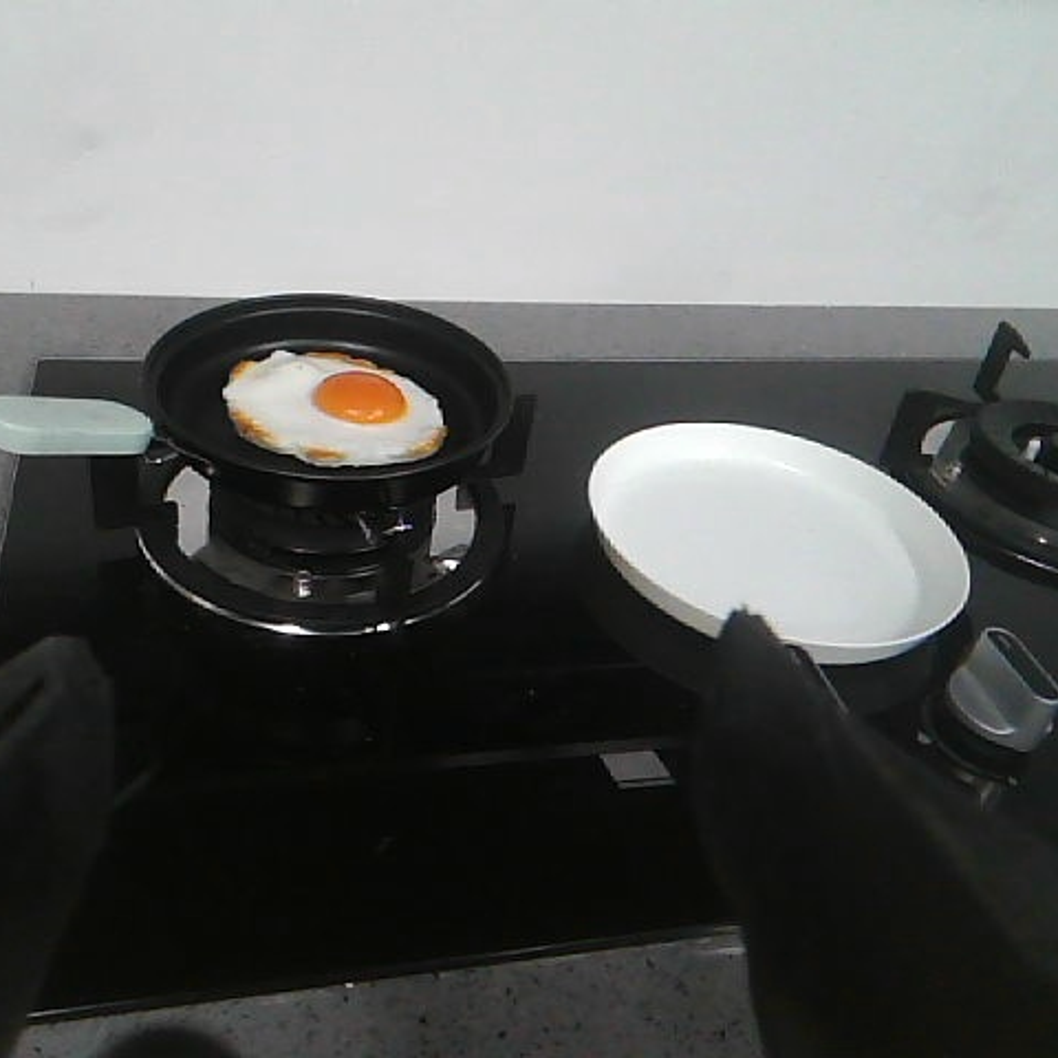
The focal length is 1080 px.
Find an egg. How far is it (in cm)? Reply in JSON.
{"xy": [331, 408], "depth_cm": 48.2}
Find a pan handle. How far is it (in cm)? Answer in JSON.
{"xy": [14, 424], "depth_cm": 37.0}
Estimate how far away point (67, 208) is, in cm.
68.5
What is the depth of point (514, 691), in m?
0.450
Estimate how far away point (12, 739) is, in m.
0.089
